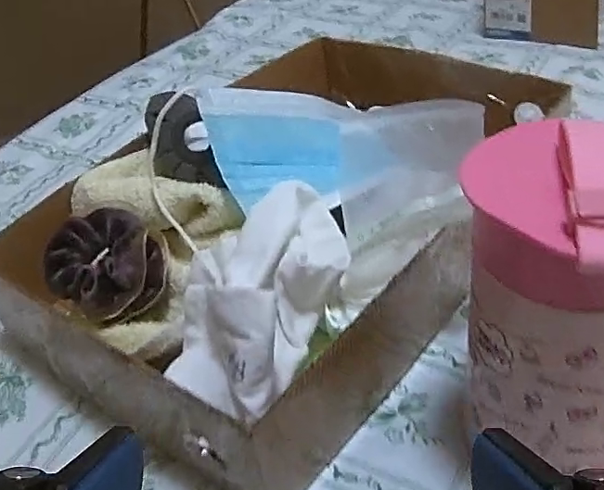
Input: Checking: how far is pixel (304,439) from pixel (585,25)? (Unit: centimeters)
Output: approx. 55.4 centimeters
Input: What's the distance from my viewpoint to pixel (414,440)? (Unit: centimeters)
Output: approx. 30.5 centimeters
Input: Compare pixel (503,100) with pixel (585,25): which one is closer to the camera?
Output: pixel (503,100)
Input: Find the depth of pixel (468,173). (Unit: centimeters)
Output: approx. 24.0 centimeters
